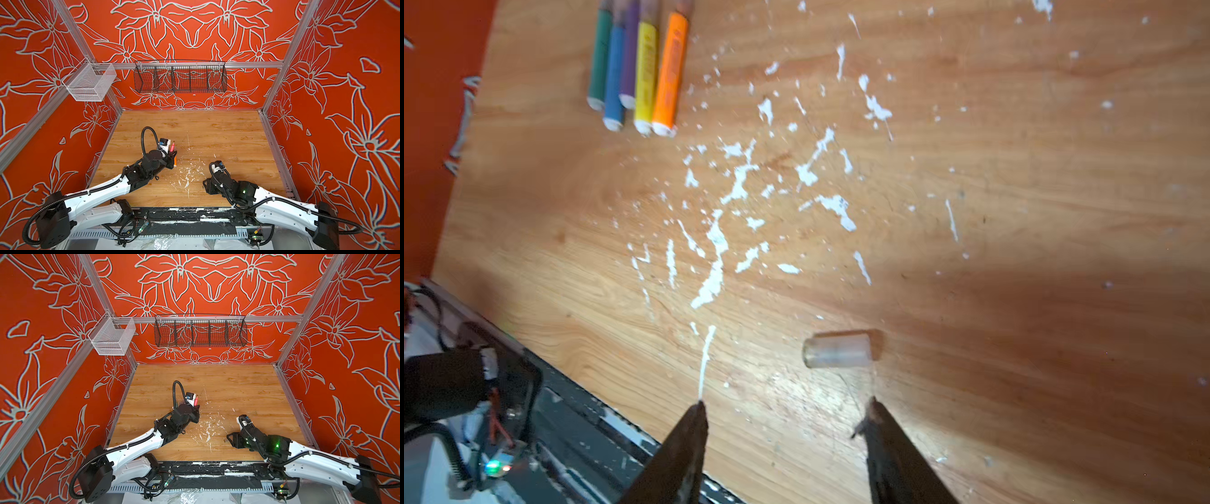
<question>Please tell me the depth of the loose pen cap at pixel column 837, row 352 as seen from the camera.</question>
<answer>16.5 centimeters</answer>
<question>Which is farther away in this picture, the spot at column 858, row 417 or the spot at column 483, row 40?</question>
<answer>the spot at column 483, row 40</answer>
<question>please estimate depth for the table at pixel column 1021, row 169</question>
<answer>15.3 centimeters</answer>
